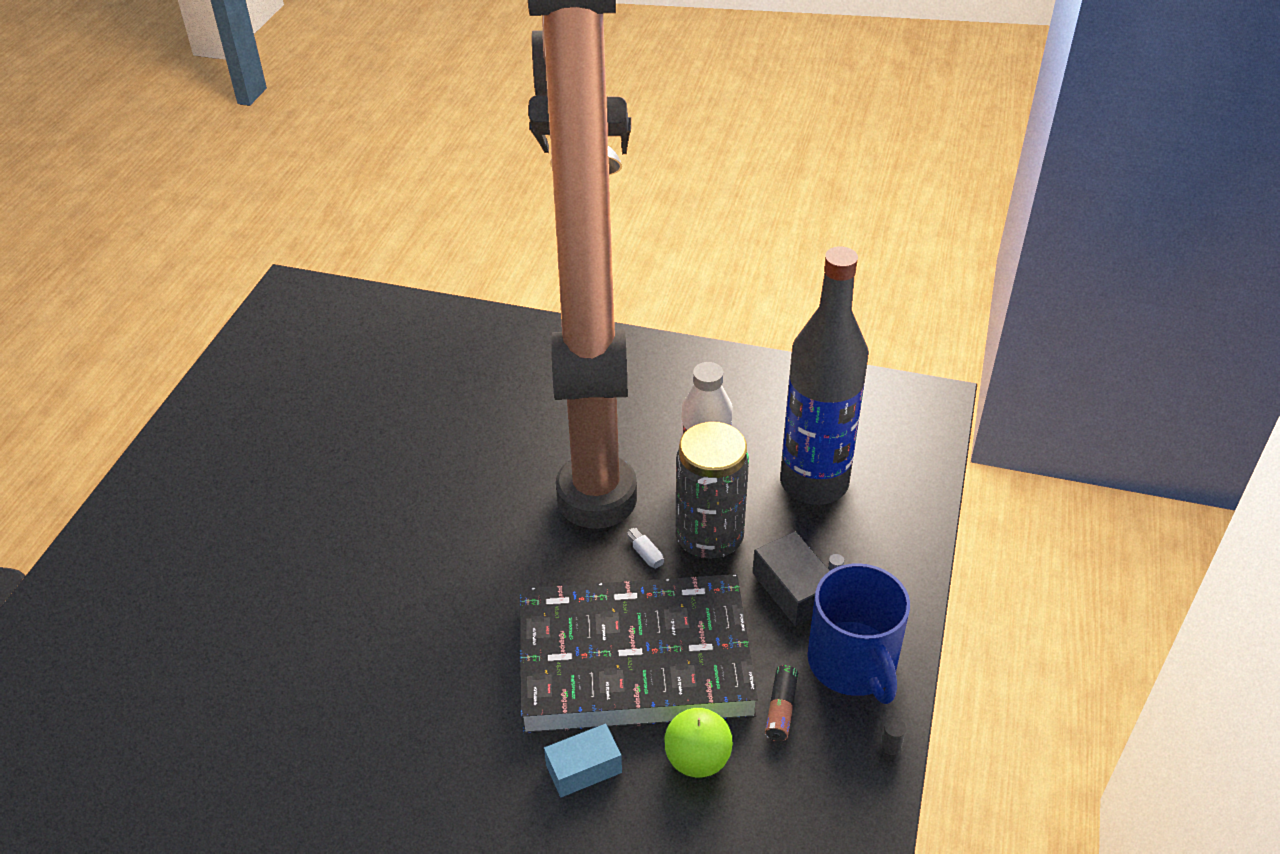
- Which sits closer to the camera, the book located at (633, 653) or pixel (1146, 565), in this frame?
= book located at (633, 653)
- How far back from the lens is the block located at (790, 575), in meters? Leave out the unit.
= 1.25
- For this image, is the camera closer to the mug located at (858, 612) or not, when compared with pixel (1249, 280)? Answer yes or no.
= Yes.
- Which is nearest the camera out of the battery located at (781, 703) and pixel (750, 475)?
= battery located at (781, 703)
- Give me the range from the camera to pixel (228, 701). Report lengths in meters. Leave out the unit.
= 1.20
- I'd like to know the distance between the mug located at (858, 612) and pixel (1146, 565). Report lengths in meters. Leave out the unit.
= 1.33
